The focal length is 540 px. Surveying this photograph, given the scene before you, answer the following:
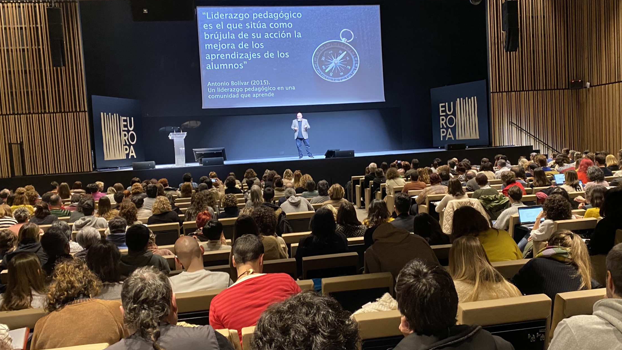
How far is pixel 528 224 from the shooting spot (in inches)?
194

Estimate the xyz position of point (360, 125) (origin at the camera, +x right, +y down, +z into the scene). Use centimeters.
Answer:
(161, -157, 1739)

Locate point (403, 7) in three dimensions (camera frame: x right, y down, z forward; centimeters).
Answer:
(287, -518, 1682)

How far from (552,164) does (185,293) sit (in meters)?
9.05

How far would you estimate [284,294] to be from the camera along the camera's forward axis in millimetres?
2520

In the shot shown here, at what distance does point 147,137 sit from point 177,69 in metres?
2.18

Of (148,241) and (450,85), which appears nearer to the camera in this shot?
(148,241)

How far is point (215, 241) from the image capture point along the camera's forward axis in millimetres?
4494

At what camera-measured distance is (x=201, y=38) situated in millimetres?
15222

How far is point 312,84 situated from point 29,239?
12.3 m

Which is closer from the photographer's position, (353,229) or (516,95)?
(353,229)

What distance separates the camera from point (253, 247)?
2.76 m

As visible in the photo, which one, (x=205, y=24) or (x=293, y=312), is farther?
(x=205, y=24)

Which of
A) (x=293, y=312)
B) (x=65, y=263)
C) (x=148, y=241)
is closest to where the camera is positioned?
(x=293, y=312)

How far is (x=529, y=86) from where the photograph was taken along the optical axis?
52.5 ft

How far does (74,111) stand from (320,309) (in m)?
14.7

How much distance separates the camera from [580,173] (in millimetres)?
7624

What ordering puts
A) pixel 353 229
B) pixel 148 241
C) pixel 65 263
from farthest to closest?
pixel 353 229
pixel 148 241
pixel 65 263

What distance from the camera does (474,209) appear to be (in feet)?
12.0

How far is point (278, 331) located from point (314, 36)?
1528 centimetres

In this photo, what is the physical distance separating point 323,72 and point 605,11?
7.86 metres

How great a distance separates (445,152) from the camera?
45.0ft

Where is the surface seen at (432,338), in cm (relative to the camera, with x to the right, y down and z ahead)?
(38, 51, 167)
